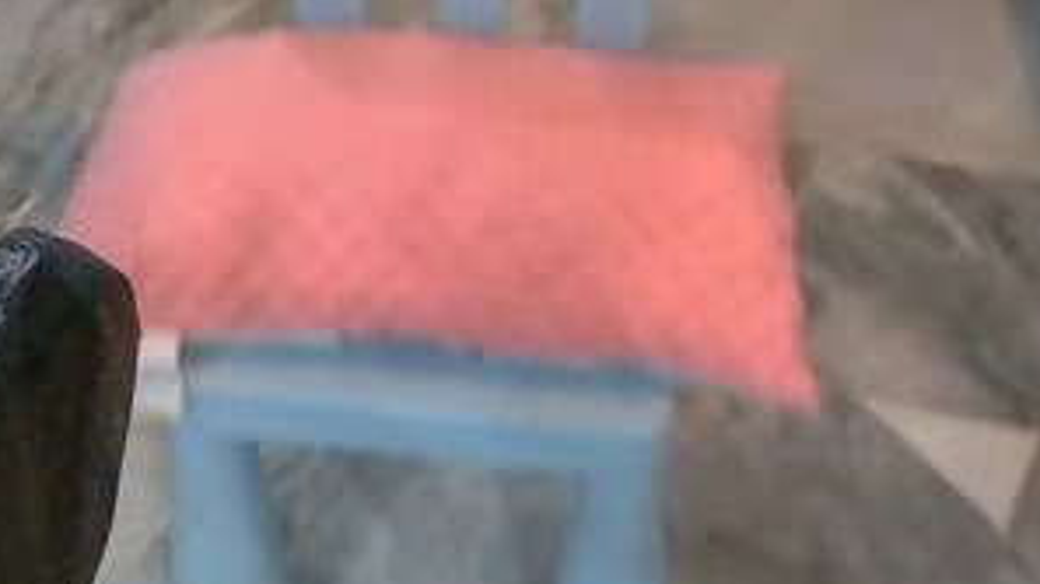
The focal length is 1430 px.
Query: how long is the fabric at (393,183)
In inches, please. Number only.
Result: 16.3
